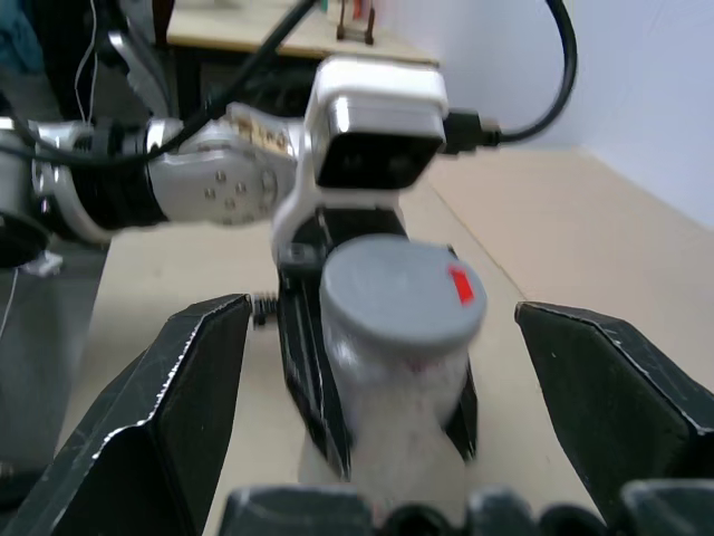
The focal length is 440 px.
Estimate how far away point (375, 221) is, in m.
0.178
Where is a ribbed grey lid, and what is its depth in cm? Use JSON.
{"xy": [397, 293], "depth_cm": 11.3}
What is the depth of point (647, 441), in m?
0.064
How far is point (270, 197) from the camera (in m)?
0.244
